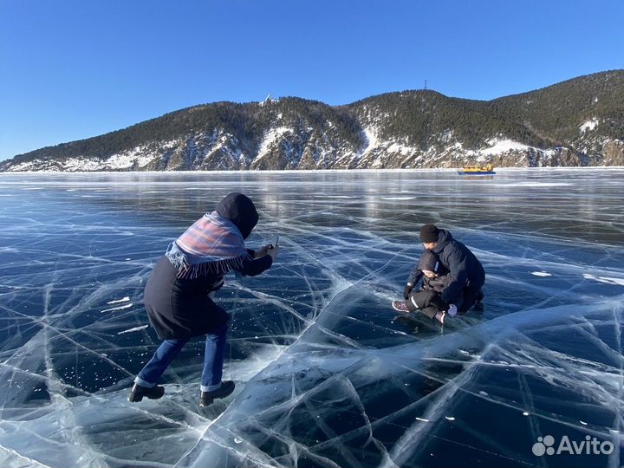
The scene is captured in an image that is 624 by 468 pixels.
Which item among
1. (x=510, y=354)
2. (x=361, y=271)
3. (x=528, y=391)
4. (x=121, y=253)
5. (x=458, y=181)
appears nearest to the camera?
(x=528, y=391)

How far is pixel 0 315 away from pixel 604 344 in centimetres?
630

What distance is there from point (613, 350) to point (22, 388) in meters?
4.94

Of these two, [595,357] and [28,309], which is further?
[28,309]

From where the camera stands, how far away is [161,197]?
21.1 meters

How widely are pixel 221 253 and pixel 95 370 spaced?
6.24ft

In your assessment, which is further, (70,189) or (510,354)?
(70,189)

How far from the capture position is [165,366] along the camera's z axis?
288cm

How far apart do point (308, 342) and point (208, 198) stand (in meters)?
16.2

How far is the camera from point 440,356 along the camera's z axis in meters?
3.56

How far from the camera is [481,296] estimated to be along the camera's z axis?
4594 millimetres

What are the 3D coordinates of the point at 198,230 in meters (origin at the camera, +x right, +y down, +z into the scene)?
(-0.69, -0.02, 2.49)

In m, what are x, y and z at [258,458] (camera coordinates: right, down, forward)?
(-0.31, 1.31, 2.37)

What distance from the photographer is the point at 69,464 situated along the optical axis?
235cm

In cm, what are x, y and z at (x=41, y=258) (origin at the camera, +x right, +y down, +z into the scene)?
(-487, 44, 729)

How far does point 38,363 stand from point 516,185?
28.6 m

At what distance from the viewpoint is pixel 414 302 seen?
431 cm

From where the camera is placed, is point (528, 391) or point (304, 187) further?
point (304, 187)

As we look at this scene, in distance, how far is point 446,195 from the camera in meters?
19.7

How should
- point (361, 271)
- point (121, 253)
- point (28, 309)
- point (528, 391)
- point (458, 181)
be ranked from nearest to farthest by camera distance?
point (528, 391)
point (28, 309)
point (361, 271)
point (121, 253)
point (458, 181)

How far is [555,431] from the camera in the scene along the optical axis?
253 cm

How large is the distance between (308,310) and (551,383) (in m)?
2.50

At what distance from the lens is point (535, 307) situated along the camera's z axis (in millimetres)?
4629
